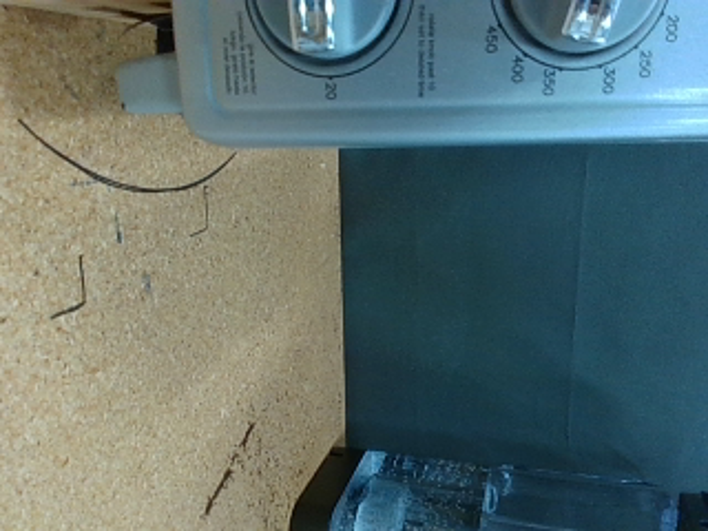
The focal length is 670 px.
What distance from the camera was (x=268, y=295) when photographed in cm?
43.4

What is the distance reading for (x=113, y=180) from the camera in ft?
0.907

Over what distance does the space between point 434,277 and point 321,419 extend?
0.487ft

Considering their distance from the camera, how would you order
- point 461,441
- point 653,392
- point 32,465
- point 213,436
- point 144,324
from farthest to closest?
point 461,441 → point 653,392 → point 213,436 → point 144,324 → point 32,465

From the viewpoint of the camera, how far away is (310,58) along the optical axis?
6.88 inches

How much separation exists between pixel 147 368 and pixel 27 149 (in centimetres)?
11.5

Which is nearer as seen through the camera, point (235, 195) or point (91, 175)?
point (91, 175)

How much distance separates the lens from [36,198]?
0.236 m

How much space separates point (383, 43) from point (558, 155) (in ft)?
1.203

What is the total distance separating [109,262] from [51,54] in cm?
8.2

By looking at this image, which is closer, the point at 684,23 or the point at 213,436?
the point at 684,23

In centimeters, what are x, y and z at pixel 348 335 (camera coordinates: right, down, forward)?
(-1.4, 6.5, 60.0)

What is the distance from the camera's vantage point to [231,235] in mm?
379

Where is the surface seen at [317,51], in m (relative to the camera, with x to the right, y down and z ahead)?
(-0.012, -0.053, 0.172)

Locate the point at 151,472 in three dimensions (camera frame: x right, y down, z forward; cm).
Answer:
(-9.8, 9.7, 31.4)

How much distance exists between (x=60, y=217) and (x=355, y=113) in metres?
0.132

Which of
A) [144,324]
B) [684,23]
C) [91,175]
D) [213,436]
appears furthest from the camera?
[213,436]

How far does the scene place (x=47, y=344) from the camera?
24.5 centimetres

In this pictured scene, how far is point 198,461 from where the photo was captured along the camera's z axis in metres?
0.356

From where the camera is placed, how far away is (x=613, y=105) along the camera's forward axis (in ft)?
0.552

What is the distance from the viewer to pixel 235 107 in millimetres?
182

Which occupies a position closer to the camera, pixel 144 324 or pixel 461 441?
pixel 144 324

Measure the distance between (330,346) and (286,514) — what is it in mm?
138
